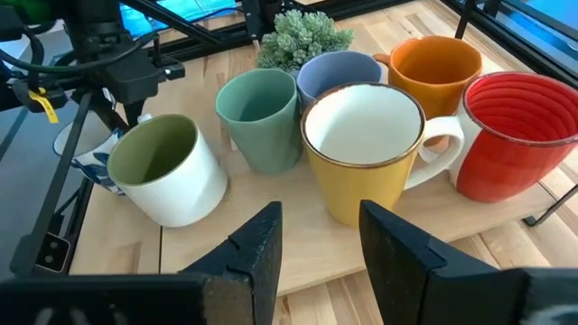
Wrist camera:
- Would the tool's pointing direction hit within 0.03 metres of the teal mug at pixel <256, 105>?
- no
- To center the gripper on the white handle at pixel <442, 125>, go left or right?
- right
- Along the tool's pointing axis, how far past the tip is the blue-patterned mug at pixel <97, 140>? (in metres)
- roughly 0.279 metres
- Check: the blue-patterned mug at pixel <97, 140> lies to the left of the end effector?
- yes
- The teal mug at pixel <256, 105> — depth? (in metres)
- roughly 0.350 metres
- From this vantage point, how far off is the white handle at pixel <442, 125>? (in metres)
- roughly 0.245 metres
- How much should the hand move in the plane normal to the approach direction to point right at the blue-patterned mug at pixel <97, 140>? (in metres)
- left: 0.276 metres and down: 0.052 metres
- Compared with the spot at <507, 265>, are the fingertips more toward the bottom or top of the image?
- top
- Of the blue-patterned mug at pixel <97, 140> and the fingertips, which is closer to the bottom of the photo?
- the fingertips
